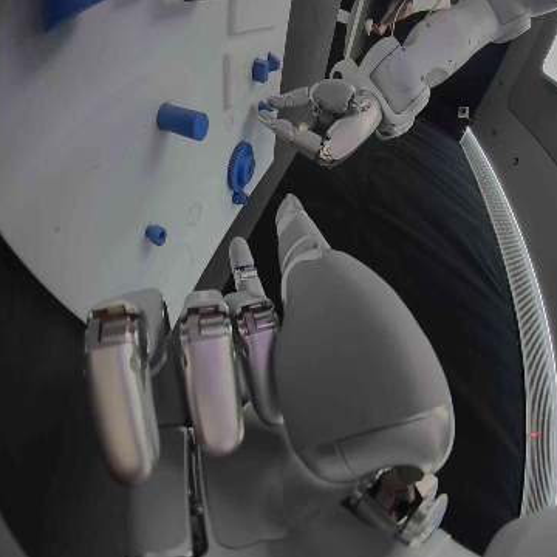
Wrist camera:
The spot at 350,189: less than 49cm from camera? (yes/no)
no
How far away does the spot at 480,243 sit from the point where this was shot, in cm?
106.9cm
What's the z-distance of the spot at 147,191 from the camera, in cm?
14.2cm
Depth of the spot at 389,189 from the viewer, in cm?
110.9cm
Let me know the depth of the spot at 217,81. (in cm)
16.9cm
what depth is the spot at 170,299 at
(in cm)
23.2cm
